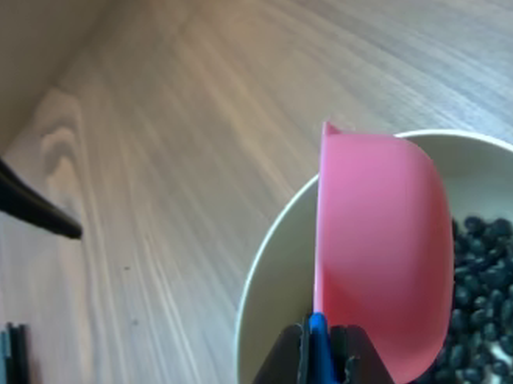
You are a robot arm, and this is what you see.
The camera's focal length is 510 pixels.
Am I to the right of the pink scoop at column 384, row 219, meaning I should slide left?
No.
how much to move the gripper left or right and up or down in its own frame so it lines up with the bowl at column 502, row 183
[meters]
Shift 0.078 m to the right and 0.030 m down.
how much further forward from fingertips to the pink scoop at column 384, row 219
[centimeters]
Approximately 3.5 cm.
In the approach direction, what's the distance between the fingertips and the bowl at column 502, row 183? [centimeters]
13.0 cm more.
